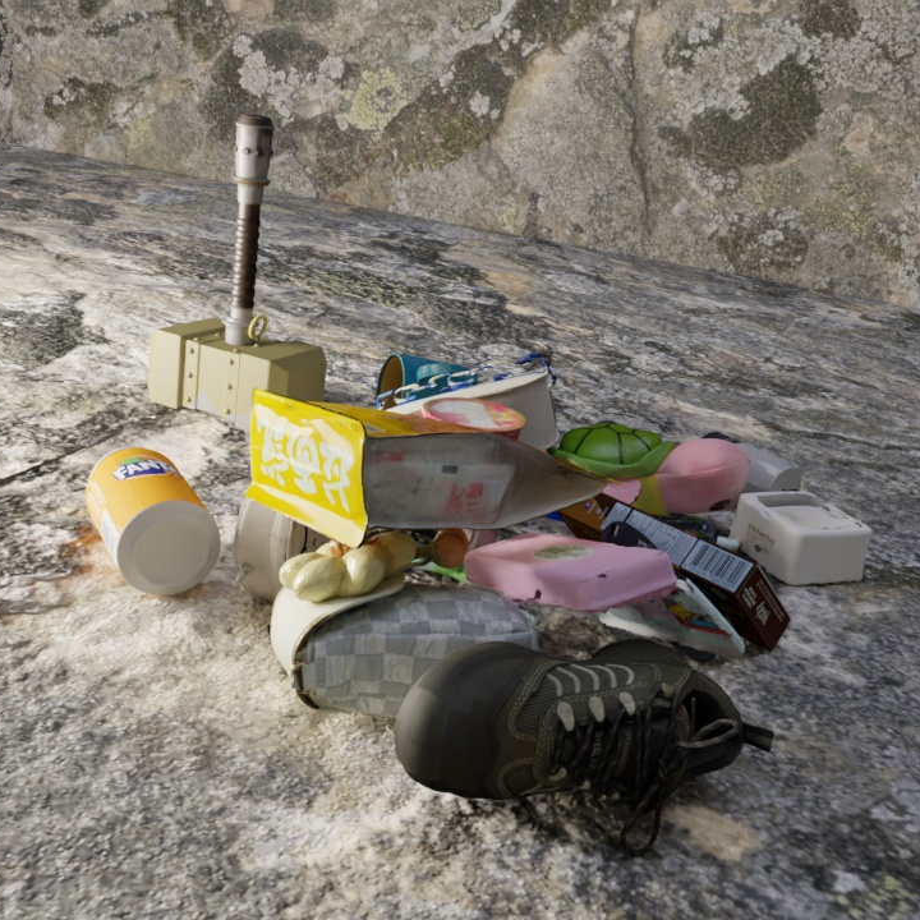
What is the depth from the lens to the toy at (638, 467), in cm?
119.4
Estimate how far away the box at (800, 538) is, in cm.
112.1
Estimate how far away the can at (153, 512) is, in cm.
92.8
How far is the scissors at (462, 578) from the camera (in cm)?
98.4
